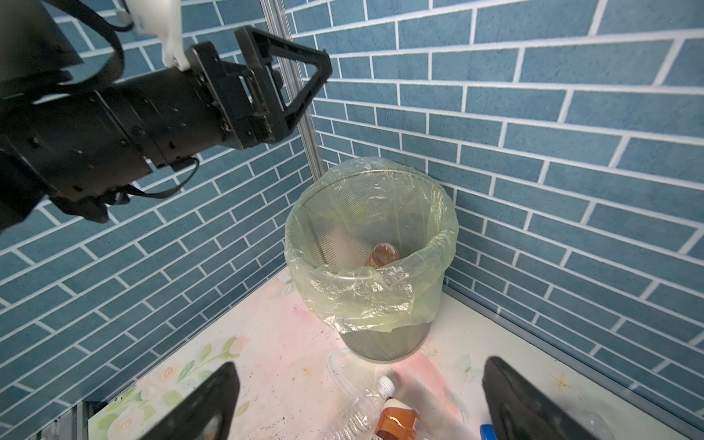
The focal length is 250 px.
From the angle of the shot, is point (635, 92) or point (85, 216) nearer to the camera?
point (85, 216)

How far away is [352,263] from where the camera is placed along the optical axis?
2.007ft

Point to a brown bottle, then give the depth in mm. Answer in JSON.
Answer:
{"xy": [382, 254], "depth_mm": 534}

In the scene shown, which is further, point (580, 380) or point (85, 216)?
point (580, 380)

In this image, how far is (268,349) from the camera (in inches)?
22.40

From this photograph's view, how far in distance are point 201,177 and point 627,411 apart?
2.930 ft

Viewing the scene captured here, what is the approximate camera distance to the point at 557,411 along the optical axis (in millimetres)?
69

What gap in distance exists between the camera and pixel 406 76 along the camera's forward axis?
1.389 ft

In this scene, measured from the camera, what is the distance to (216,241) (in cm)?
63.8

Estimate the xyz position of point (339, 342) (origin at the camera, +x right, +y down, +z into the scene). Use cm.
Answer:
(-4.2, 23.4, 55.4)

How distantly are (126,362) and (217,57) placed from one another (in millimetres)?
733

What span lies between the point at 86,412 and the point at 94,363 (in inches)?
3.81

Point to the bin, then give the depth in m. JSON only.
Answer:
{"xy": [361, 301], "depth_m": 0.289}

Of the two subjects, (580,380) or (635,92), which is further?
(580,380)

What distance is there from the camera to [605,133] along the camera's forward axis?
0.28 m

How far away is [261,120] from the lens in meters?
0.19

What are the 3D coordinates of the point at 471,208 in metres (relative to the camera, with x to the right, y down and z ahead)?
(0.213, -0.039, 0.466)

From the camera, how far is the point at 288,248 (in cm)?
36.6

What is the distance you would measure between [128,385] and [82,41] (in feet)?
2.23

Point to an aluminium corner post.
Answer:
(301,125)
